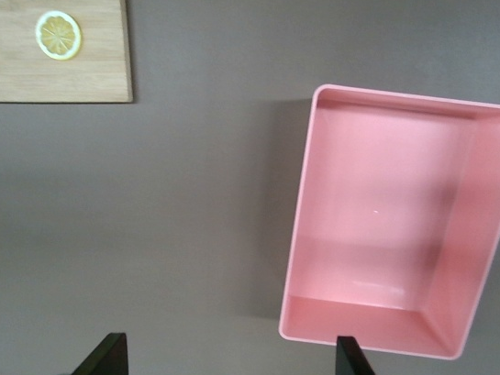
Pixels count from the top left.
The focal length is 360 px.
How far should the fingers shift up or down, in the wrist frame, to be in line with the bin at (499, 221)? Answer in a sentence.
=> Seen from the wrist camera, the bin at (499, 221) sits off the gripper axis vertically, at 2.1 cm up.
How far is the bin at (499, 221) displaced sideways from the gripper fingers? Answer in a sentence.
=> Seen from the wrist camera, the bin at (499, 221) is offset from the fingertips by 29.8 cm right.
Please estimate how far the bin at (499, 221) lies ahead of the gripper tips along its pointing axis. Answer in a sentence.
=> The gripper's remaining advance to be level with the bin at (499, 221) is 25.2 cm.
